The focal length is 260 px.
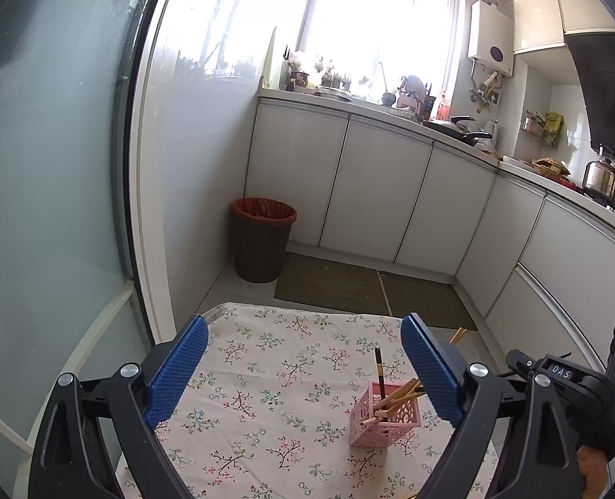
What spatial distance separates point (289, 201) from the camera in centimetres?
117.4

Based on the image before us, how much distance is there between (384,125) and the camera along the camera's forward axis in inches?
38.58

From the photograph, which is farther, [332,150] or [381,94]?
[381,94]

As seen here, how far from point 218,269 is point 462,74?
1910 mm

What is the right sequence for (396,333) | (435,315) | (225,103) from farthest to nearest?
(435,315) → (225,103) → (396,333)

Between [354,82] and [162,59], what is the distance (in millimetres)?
1549

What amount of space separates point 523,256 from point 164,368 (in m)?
1.171

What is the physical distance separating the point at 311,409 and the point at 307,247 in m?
0.959

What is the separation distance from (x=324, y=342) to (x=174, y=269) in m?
0.432

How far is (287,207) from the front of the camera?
1.085 metres

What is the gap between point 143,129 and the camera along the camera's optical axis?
0.217 metres

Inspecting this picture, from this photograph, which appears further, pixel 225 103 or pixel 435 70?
pixel 435 70

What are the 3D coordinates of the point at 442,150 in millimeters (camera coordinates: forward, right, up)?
(1000, 616, 449)

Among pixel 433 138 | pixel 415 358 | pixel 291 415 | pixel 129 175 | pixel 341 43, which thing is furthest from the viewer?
pixel 341 43

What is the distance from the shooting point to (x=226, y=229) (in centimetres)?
102.3

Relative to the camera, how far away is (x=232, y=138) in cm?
81.4

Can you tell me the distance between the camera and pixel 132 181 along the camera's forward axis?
8.92 inches

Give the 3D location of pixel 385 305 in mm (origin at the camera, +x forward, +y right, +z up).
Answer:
(1090, 347, -250)

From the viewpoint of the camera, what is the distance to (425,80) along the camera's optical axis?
1.359 metres

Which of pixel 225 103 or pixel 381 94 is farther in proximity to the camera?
pixel 381 94

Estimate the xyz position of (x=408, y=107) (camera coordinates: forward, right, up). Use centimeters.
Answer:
(132.4, 61.9, 86.9)

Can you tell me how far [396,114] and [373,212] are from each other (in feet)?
2.357

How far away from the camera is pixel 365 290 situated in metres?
1.167
